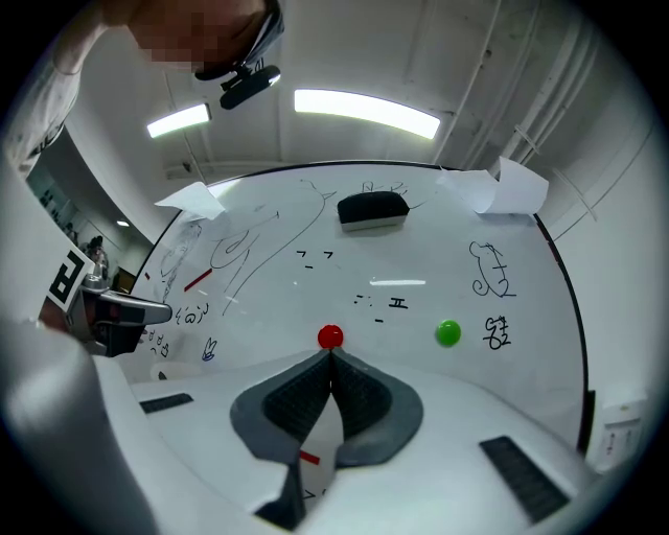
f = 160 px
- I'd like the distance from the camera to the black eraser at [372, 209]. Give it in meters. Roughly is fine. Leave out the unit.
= 0.24
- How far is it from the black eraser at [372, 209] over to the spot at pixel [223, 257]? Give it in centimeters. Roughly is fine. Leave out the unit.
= 30
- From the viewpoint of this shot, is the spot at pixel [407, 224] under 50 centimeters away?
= yes
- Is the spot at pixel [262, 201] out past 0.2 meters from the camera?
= yes
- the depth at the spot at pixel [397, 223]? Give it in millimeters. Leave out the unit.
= 251
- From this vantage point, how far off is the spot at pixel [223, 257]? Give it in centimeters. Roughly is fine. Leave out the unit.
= 28
